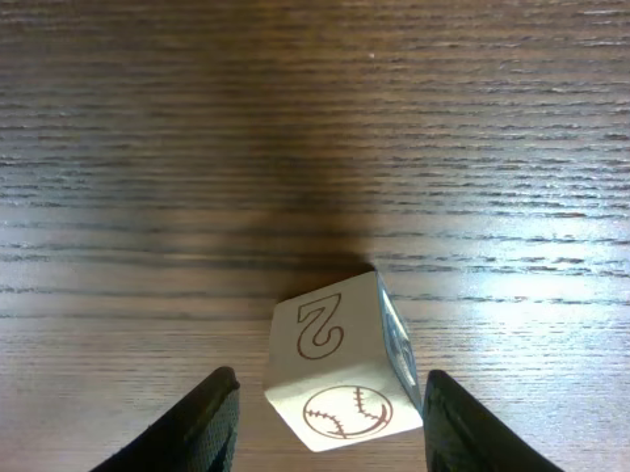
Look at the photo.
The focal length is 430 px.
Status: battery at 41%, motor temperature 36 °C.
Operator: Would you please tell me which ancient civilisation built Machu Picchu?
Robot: Machu Picchu was built by the Inca civilisation.
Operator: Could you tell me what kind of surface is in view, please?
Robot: It is a dark brown surface with a visible wood grain.
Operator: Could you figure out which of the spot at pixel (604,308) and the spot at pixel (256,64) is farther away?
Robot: the spot at pixel (604,308)
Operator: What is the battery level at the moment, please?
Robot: The battery level is 41%.
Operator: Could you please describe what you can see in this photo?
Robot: A pale cube-shaped block sits between two black gripper fingers near the bottom of the view. One of its faces shows an outlined number 2, which appears upside down, and another shows a drawing of a baseball. Light reflects brightly off the right side of the dark surface beneath it.
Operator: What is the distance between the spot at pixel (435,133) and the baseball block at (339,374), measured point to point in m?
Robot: 0.056 meters
